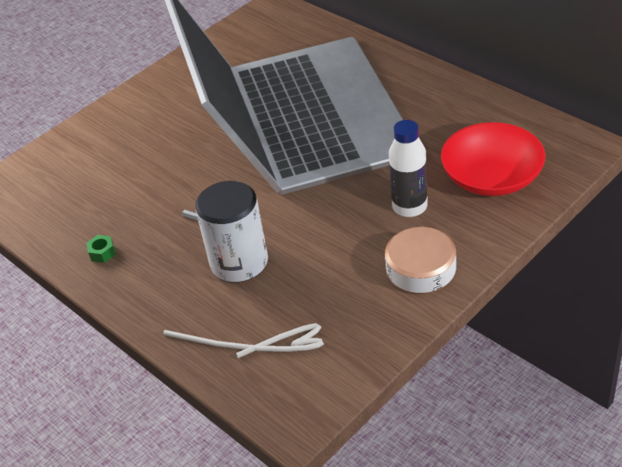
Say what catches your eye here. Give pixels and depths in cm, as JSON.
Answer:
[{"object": "can", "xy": [232, 230], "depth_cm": 119.0}]

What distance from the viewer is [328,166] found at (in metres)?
1.376

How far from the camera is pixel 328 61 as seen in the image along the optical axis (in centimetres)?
154.7

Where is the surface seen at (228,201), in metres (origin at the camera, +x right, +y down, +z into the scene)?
(-0.097, -0.037, 1.200)

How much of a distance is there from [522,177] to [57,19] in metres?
2.001

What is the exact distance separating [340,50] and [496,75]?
242mm

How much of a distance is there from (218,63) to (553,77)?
1.582 feet

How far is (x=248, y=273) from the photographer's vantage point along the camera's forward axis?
1246 mm

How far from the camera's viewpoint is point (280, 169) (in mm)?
1381

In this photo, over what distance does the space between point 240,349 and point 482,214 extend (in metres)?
0.361

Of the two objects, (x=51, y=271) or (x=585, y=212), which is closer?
(x=51, y=271)

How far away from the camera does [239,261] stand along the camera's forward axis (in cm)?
122.7

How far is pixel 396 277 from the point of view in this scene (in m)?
1.209

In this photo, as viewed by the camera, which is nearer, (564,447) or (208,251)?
(208,251)

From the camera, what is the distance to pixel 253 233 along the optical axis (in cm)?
121.1

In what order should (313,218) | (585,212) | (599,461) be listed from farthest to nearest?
1. (599,461)
2. (585,212)
3. (313,218)

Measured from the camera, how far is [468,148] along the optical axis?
1369mm

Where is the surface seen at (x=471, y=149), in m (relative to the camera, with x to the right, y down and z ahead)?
(0.217, -0.113, 1.369)
